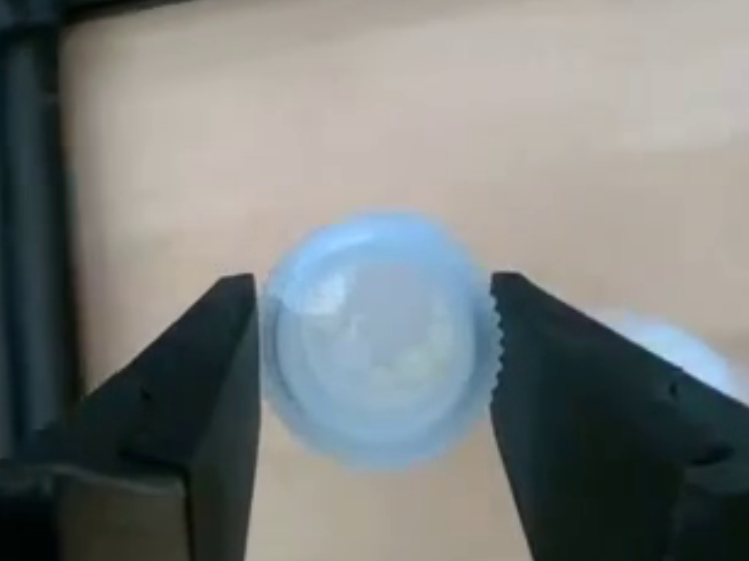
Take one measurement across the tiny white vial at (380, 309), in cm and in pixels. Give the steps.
Actual size ≈ 3.1 cm
Endpoints: (380, 215), (380, 467)
Apparent size = 467 - 215 = 252 px
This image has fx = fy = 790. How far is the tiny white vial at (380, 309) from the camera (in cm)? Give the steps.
Distance from the camera = focal length * actual size / apparent size = 790 * 3.1 / 252 = 9.7 cm
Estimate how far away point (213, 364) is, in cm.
7.7
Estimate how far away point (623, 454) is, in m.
0.067
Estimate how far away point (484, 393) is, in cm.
9.7
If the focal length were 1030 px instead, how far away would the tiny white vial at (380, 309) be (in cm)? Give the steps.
Distance from the camera = focal length * actual size / apparent size = 1030 * 3.1 / 252 = 12.7 cm
